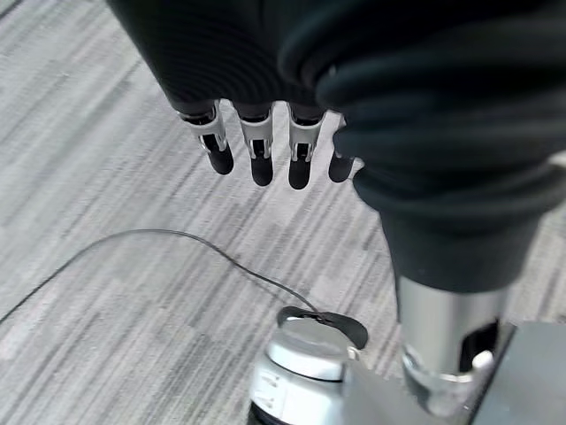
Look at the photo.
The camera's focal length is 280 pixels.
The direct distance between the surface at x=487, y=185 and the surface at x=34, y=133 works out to 78.2 cm.
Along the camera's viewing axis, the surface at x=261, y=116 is 12.2 cm out.
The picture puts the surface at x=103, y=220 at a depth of 53.9 cm.
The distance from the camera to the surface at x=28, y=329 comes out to 49.3 cm.
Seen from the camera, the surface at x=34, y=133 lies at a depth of 56.4 cm.
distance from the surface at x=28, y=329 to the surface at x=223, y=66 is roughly 65.4 cm
